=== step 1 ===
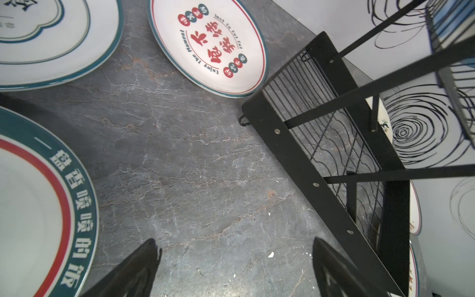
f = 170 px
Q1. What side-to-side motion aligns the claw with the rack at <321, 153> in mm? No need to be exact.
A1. 173mm right.

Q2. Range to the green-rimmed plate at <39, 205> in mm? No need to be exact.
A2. 143mm.

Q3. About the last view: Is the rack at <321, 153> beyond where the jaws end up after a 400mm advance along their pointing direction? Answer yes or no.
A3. No.

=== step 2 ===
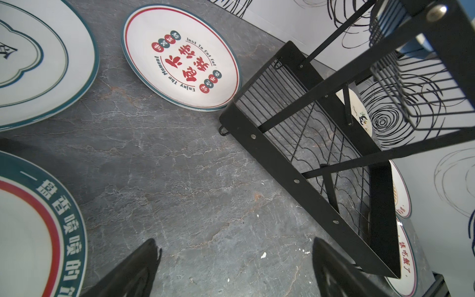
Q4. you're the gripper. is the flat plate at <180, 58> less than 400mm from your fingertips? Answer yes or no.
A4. Yes.

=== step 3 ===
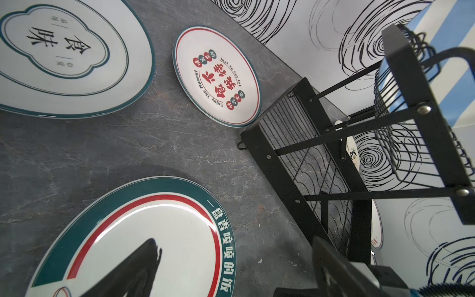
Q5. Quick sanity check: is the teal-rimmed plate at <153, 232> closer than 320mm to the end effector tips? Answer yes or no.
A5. Yes.

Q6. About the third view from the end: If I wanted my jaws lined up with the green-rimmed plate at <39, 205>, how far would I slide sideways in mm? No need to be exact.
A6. 169mm left.

